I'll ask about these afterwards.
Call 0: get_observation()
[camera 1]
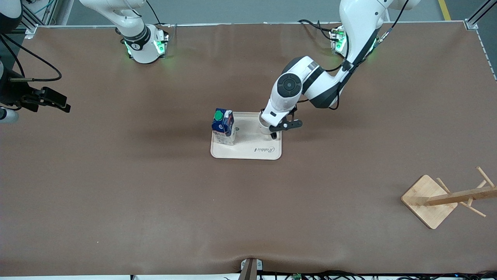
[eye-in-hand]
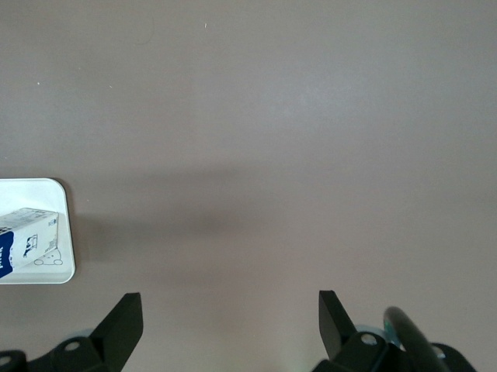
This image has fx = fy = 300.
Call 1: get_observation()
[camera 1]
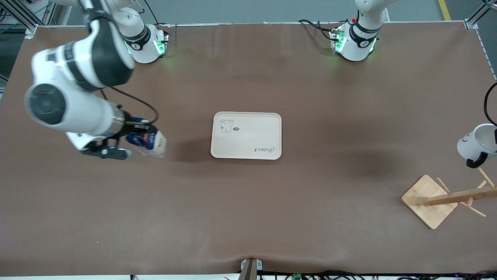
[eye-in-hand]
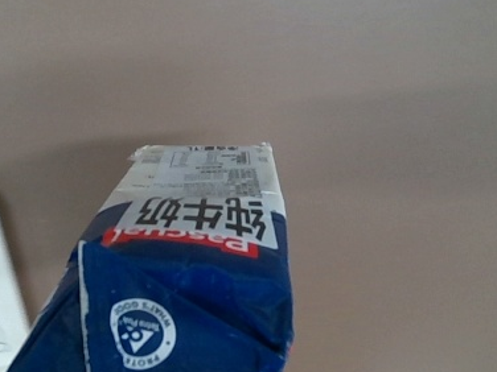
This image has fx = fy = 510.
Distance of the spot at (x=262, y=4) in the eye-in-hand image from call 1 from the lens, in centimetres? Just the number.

41.9

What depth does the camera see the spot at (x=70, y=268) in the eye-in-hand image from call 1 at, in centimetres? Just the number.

13.2

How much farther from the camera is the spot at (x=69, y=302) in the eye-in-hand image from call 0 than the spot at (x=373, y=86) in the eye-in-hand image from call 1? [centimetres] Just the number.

18.3

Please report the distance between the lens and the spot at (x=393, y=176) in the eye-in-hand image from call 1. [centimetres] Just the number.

47.7

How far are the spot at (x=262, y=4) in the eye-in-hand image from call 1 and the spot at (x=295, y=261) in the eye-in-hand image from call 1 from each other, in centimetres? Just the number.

23.3

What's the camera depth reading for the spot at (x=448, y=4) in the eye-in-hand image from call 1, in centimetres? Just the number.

43.5

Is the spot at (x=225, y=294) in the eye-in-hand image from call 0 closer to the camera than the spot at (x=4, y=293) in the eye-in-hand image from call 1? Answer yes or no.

no

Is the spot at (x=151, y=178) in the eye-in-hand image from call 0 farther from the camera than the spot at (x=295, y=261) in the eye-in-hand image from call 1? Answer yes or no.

yes

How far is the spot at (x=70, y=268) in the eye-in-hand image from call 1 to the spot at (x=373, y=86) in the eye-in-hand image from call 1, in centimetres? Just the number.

36.8

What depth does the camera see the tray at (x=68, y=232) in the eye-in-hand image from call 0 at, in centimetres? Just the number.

59.4

